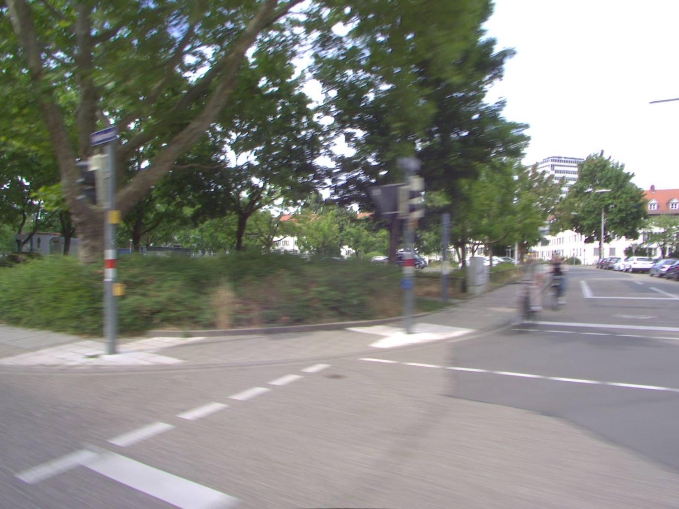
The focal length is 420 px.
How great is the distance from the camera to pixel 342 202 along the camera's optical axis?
59.7 ft

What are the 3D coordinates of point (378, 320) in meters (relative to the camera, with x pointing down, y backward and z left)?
(1.48, -9.68, -0.91)

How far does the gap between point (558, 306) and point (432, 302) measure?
385 centimetres

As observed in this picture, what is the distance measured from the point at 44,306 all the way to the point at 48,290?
1.74 feet

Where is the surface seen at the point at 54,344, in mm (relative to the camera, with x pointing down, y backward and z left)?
(1556, -7510, 5131)

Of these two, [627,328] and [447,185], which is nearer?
[627,328]

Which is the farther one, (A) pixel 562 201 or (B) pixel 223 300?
(A) pixel 562 201

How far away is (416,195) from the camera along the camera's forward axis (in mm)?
8329

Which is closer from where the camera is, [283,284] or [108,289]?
[108,289]

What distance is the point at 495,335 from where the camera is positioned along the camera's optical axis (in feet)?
29.3

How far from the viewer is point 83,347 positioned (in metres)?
7.33

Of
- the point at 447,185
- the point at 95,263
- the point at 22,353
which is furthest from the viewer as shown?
the point at 447,185

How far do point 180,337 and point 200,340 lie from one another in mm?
491

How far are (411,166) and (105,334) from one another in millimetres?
6845

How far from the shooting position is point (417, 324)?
32.4 ft

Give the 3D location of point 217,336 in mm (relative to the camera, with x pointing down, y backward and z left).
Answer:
(1538, -8146, 2396)

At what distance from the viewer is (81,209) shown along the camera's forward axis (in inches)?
351

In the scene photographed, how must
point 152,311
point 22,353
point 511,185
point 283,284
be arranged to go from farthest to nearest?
point 511,185
point 283,284
point 152,311
point 22,353

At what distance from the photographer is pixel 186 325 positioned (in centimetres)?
830

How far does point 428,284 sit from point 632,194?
218 ft

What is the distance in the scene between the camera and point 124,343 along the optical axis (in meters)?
7.61

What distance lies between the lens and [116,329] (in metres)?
6.97

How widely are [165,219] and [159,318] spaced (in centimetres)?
2172
